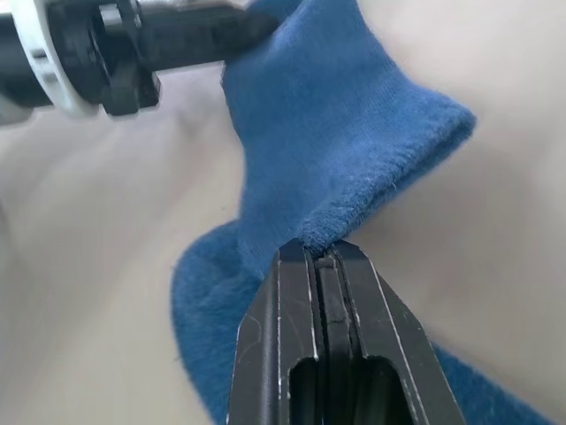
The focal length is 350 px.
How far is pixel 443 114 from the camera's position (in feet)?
0.318

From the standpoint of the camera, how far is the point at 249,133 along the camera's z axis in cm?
16.5

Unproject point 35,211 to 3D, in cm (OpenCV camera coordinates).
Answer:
(-17.1, 0.0, 24.1)

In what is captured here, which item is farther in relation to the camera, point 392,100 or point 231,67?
point 231,67

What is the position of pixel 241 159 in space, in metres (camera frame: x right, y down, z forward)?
(-0.020, -0.027, 0.182)

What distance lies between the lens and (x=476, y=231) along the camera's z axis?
0.394 ft

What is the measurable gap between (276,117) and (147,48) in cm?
7.4

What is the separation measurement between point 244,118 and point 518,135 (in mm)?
114

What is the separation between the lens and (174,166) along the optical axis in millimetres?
200

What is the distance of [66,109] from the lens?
173 mm

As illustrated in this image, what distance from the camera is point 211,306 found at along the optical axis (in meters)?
0.123

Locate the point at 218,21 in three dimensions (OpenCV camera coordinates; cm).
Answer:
(-3.1, -9.7, 17.5)

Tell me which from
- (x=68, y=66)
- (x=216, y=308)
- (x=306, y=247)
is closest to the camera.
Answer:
(x=306, y=247)

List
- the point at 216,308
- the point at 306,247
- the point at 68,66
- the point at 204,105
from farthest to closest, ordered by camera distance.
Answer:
1. the point at 204,105
2. the point at 68,66
3. the point at 216,308
4. the point at 306,247

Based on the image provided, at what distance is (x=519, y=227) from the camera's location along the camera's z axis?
11.7cm

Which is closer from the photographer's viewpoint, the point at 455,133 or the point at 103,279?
the point at 455,133

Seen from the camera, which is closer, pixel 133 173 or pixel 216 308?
pixel 216 308

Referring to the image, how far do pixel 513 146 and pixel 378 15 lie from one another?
10.2cm

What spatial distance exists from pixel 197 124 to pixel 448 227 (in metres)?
0.148

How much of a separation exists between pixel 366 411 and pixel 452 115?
0.260ft

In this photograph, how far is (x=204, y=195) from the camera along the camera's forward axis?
0.597ft

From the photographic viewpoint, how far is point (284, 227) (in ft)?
0.396
